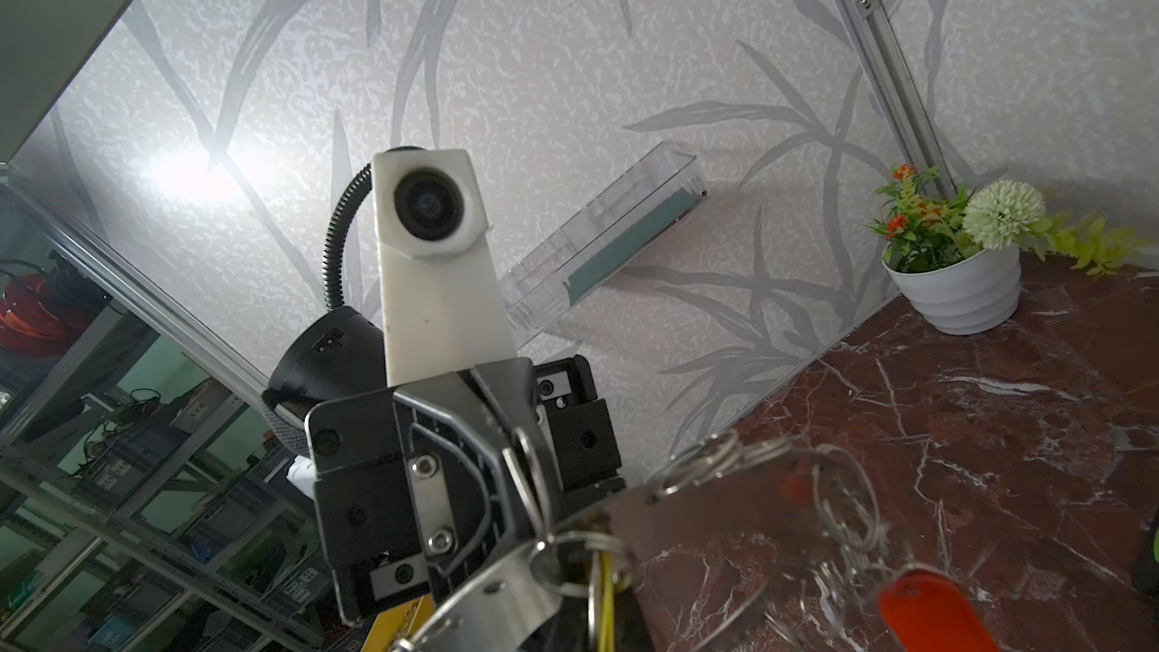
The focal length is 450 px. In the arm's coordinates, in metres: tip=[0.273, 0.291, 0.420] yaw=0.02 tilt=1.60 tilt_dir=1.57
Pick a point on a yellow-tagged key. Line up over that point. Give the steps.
Yellow-tagged key: pixel (603, 639)
Going straight down, the gripper lands at: (588, 602)
Gap right in the image ≈ 0.011 m
Gap up in the image ≈ -0.017 m
Image right, in the arm's axes = (cos(yaw), sin(yaw)) = (cos(0.02), sin(0.02)) = (1.000, 0.020)
Image up, in the arm's axes = (-sin(yaw), cos(yaw)) = (-0.020, 1.000)
Move = gap right × image right + gap up × image up = 0.011 × (1.000, 0.020) + (-0.017) × (-0.020, 1.000) = (0.011, -0.017) m
New position = tip + move = (0.273, 0.291) + (0.011, -0.017) = (0.284, 0.274) m
Distance to move = √(0.011² + (-0.017)²) = 0.02025 m
Lined up before the move (within 0.02 m)? 0.02025 ≥ 0.02, so no
